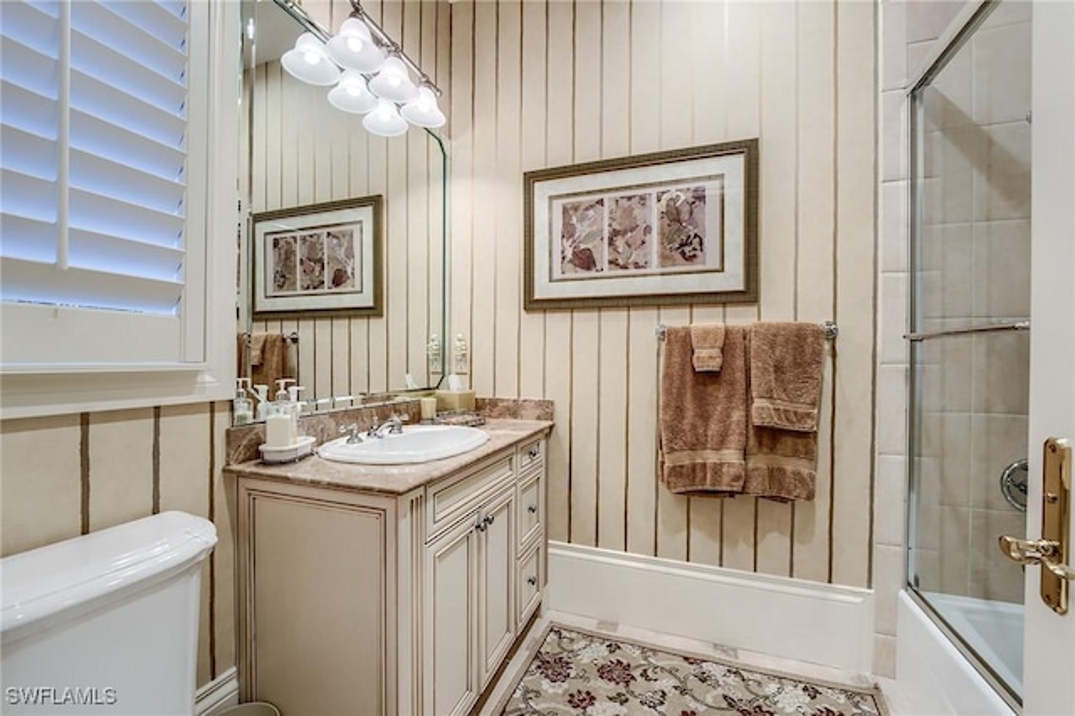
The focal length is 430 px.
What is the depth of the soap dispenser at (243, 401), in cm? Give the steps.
Edge pixels: (243, 378), (243, 424)
Real size ≈ 13.1 cm
Size in the image = 424 - 378 = 46 px
Distance from the camera = focal length * real size / size in the image = 430 * 13.1 / 46 = 122.5 cm
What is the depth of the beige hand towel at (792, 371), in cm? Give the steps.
Edge pixels: (787, 322), (787, 431)
Real size ≈ 39.2 cm
Size in the image = 431 - 322 = 109 px
Distance from the camera = focal length * real size / size in the image = 430 * 39.2 / 109 = 154.6 cm
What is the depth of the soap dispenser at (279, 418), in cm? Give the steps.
Edge pixels: (281, 379), (281, 448)
Real size ≈ 19.2 cm
Size in the image = 448 - 379 = 69 px
Distance from the camera = focal length * real size / size in the image = 430 * 19.2 / 69 = 119.7 cm
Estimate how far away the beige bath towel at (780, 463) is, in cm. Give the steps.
Edge pixels: (781, 429), (781, 501)
Real size ≈ 26.3 cm
Size in the image = 501 - 429 = 72 px
Distance from the camera = focal length * real size / size in the image = 430 * 26.3 / 72 = 157.1 cm
